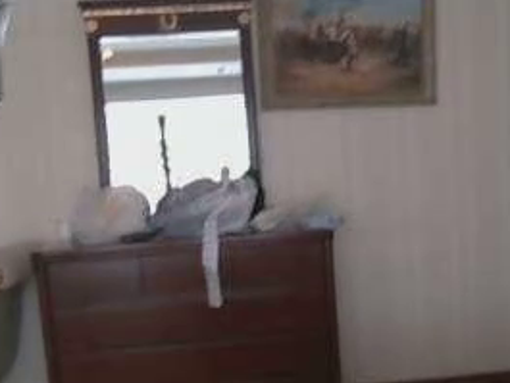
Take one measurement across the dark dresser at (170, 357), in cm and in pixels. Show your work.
True span: about 114.5 cm
Edges: (49, 371), (336, 338)
Apparent span = sqrt((336 - 49)^2 + (371 - 338)^2) = 289 px
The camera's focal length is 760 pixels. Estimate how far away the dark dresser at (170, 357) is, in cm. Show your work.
Depth = focal length * true span / apparent span = 760 * 114.5 / 289 = 301.1 cm
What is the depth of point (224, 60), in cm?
336.1
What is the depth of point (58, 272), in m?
2.926
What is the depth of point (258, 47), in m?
3.400
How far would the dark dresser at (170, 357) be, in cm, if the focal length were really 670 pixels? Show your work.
Depth = focal length * true span / apparent span = 670 * 114.5 / 289 = 265.4 cm
